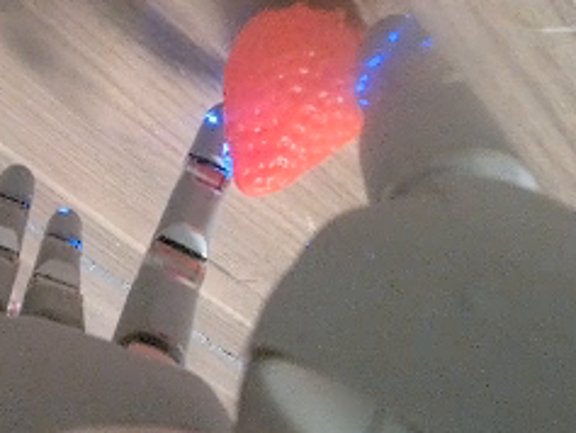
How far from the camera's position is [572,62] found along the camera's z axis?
15.8cm

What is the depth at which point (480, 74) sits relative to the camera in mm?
165

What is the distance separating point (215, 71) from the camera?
7.28 inches

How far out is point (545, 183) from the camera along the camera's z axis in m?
0.196

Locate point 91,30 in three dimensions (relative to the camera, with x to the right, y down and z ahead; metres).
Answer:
(-0.069, -0.061, 0.181)

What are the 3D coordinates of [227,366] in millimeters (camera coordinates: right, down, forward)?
(-54, 118, 476)

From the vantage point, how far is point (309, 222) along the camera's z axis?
0.824ft

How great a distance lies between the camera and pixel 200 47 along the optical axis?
0.177 meters

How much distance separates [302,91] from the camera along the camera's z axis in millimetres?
133

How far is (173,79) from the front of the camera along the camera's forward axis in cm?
19.3

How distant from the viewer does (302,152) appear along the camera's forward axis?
0.140 meters

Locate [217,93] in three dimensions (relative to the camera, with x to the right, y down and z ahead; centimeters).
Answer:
(-2.5, -4.0, 19.4)
